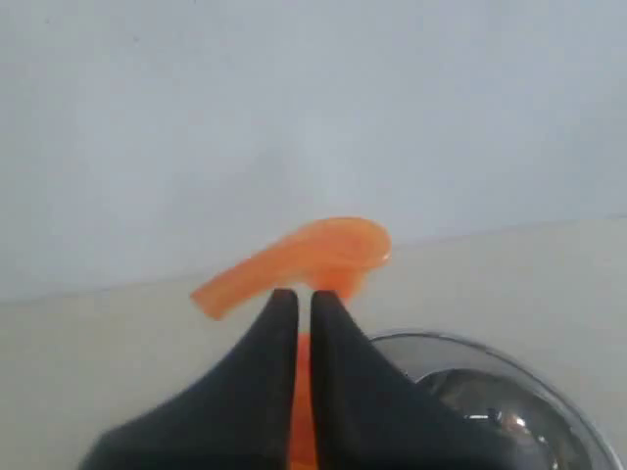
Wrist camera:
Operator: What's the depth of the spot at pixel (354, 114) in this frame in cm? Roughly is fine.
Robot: 58 centimetres
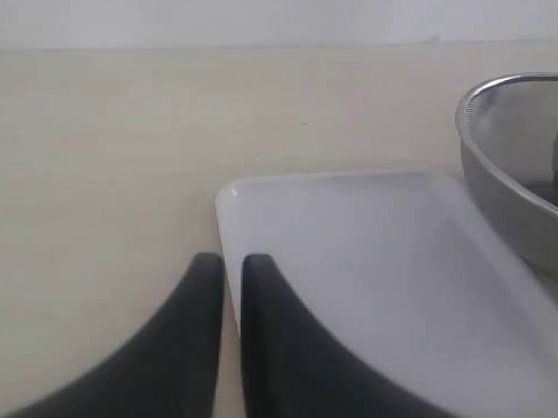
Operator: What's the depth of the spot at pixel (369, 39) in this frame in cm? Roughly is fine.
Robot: 70 centimetres
